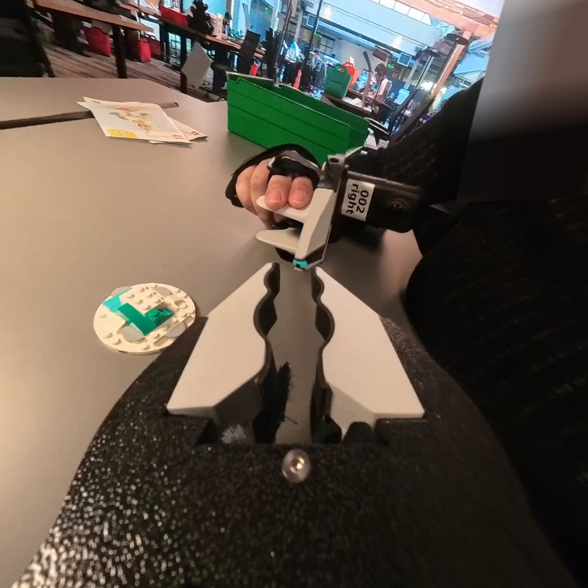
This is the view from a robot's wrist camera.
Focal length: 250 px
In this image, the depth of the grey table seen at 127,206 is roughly 0.27 m.
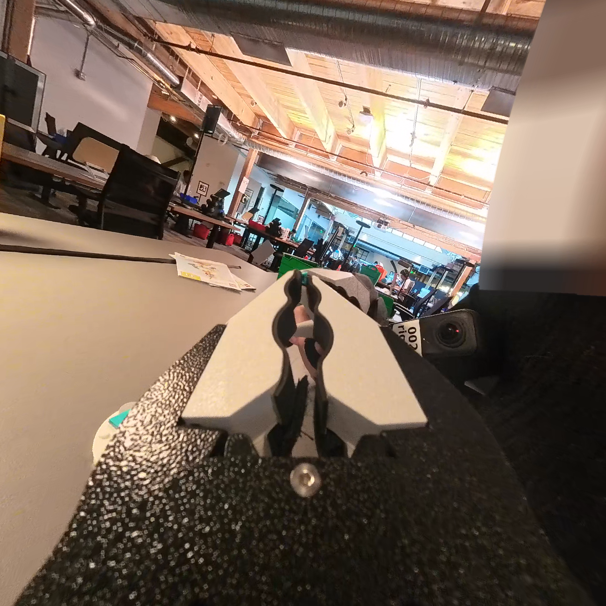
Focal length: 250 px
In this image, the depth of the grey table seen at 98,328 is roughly 0.24 m.
